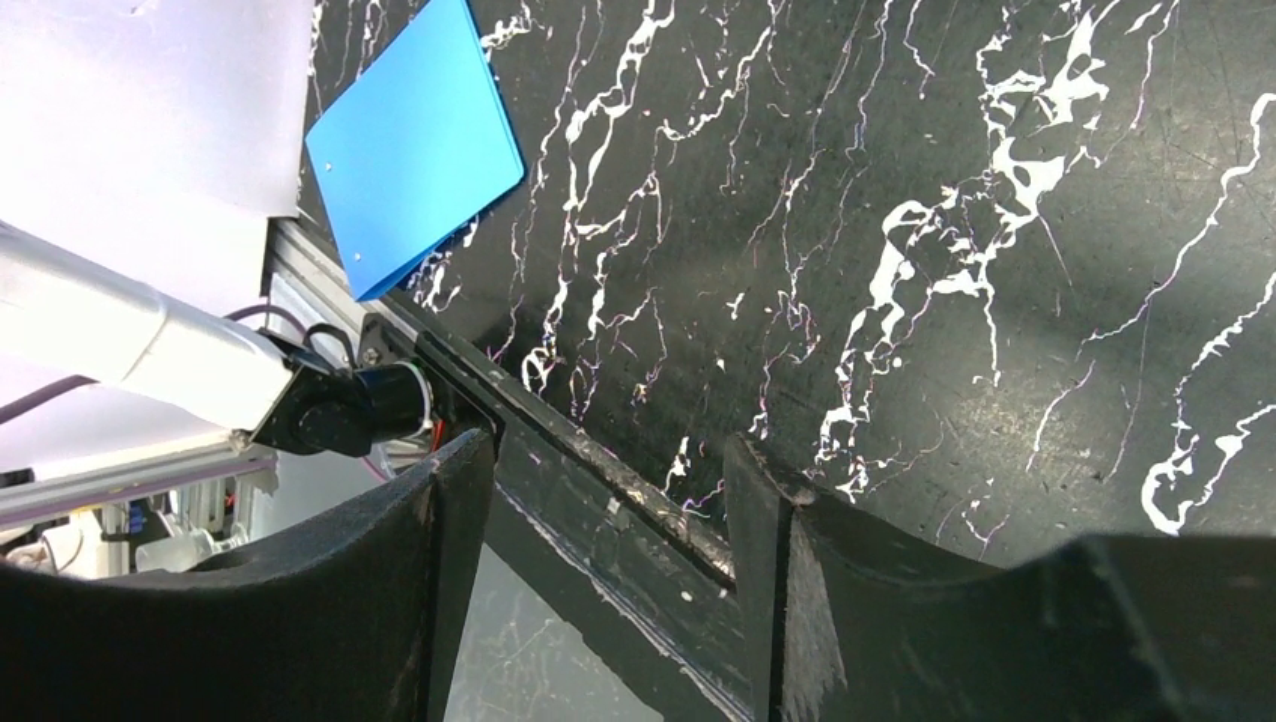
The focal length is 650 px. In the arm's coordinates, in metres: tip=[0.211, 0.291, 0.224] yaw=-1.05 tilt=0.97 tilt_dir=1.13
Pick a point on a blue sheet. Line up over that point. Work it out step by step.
Blue sheet: pixel (410, 143)
Going straight down, the gripper lands at: (903, 358)
Error right in the picture ≈ -0.375 m
Error up in the picture ≈ 0.146 m
Picture right, in the arm's axes = (cos(yaw), sin(yaw)) = (cos(-1.05), sin(-1.05)) = (0.498, -0.867)
Picture up, in the arm's axes = (-sin(yaw), cos(yaw)) = (0.867, 0.498)
Move = error right × picture right + error up × picture up = -0.375 × (0.498, -0.867) + 0.146 × (0.867, 0.498) = (-0.060, 0.398) m
Target = tip + move = (0.211, 0.291) + (-0.060, 0.398) = (0.151, 0.689) m
Distance to move = √((-0.060)² + 0.398²) = 0.402 m
Lined up already (within 0.02 m)? 0.402 ≥ 0.02, so no
